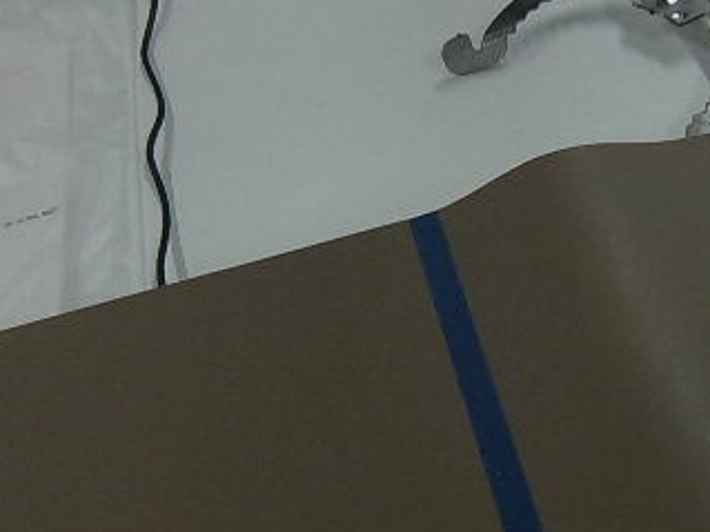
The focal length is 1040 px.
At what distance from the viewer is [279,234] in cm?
50.8

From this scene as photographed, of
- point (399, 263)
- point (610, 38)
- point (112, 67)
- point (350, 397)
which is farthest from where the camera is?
point (112, 67)

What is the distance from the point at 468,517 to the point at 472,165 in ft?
0.856

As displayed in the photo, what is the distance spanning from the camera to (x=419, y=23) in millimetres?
586

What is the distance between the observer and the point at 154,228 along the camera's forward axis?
528mm

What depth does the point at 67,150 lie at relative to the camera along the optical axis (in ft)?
1.896

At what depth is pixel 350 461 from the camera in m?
0.298

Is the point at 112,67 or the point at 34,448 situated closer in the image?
the point at 34,448

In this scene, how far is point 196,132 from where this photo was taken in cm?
56.6

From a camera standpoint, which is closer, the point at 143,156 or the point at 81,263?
the point at 81,263

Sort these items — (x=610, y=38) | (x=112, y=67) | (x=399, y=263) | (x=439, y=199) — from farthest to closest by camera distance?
(x=112, y=67) → (x=610, y=38) → (x=439, y=199) → (x=399, y=263)

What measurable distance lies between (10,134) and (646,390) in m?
0.419

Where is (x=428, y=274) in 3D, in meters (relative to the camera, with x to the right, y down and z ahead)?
(0.024, 0.003, 0.334)

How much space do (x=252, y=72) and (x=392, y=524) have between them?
359 mm

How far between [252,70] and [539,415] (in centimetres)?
34.8

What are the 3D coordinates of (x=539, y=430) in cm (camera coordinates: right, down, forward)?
(5.2, 4.7, 29.0)

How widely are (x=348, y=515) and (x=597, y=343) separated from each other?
0.293 ft

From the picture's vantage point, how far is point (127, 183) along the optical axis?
552 mm

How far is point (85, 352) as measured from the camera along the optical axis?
34.7 centimetres

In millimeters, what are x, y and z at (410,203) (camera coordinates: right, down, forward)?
(27, -30, 502)

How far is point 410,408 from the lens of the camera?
30.5 cm

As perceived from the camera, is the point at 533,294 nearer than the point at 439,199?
Yes
